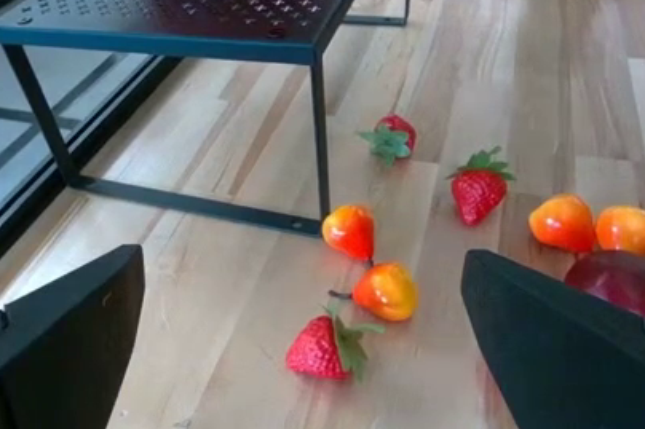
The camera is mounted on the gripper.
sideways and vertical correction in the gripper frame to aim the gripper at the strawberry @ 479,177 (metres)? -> 0.126 m to the right / 0.047 m down
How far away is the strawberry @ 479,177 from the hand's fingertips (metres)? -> 0.250 m
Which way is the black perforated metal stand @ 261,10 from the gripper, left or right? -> left
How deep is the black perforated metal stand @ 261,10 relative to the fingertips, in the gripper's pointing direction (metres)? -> 0.209 m
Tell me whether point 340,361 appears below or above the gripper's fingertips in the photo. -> below
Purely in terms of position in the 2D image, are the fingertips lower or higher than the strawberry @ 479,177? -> lower
